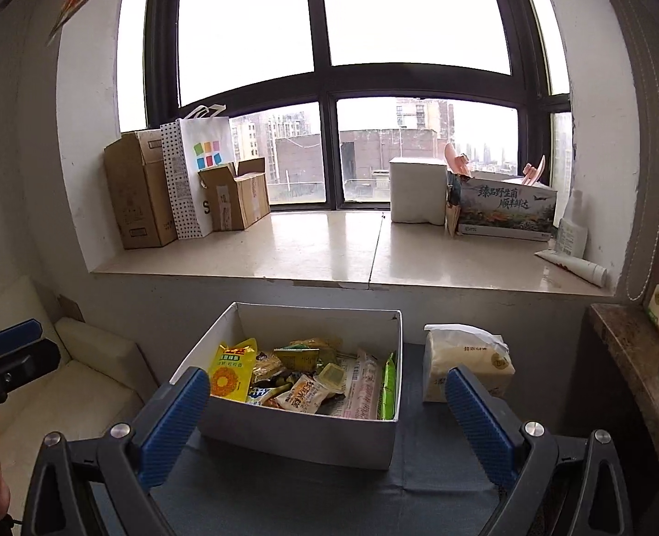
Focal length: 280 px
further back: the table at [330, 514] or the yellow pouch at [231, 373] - the yellow pouch
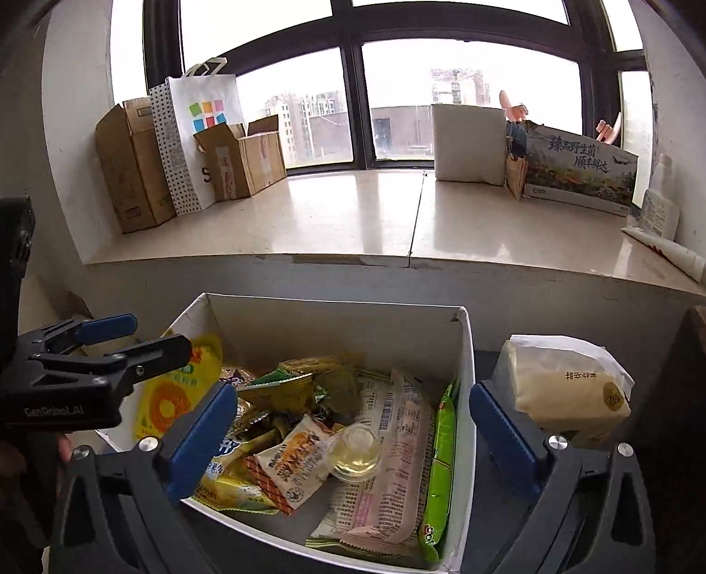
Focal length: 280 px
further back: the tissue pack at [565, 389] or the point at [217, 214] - the point at [217, 214]
